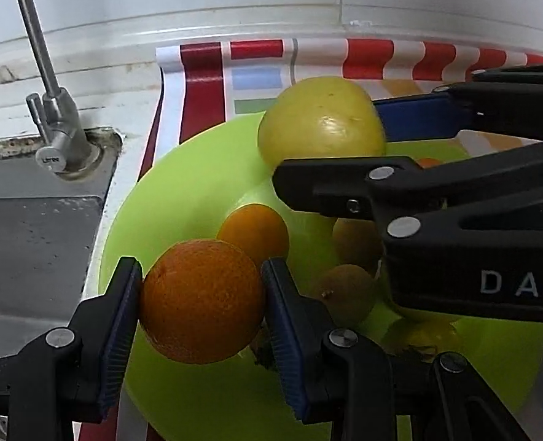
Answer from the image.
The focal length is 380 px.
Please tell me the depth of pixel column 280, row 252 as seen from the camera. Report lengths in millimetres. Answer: 159 millimetres
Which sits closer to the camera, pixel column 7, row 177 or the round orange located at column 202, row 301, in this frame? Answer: The round orange located at column 202, row 301
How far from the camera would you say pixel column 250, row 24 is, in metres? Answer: 0.280 metres
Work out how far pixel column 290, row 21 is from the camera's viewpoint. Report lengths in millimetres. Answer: 284 millimetres
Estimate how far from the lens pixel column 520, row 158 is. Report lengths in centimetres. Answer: 7.6 centimetres
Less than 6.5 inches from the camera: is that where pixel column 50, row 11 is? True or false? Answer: False
